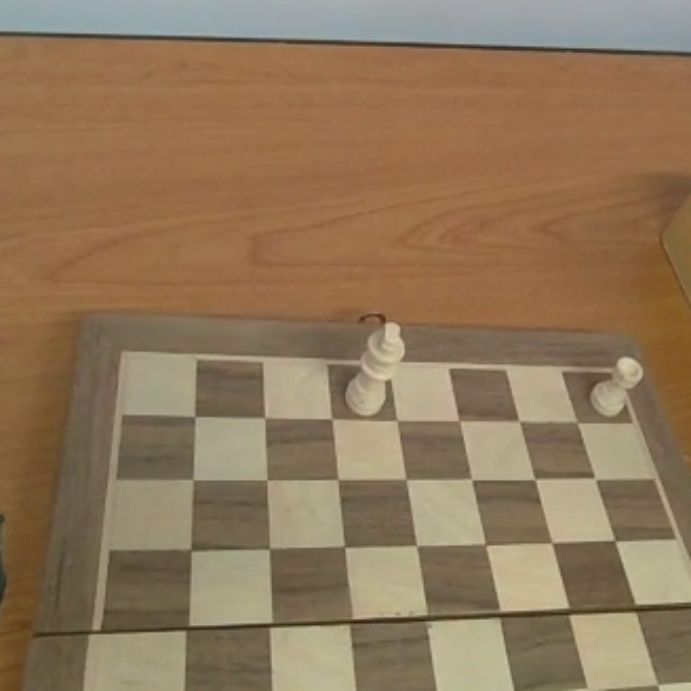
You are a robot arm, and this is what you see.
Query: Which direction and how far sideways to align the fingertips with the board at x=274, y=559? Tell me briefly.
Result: For the board at x=274, y=559: 1.6 inches to the left.
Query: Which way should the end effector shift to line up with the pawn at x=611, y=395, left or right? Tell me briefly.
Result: My answer: right.
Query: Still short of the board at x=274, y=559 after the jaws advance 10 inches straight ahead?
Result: No
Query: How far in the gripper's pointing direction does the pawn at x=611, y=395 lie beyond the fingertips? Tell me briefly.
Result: 10.4 inches from the fingertips.
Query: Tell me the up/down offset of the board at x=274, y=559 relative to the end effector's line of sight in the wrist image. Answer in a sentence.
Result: I'd say 7.2 inches down.
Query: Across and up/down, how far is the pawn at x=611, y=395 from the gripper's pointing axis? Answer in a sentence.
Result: The alignment correction needed for the pawn at x=611, y=395 in the end effector's frame is 4.5 inches to the right and 6.8 inches down.
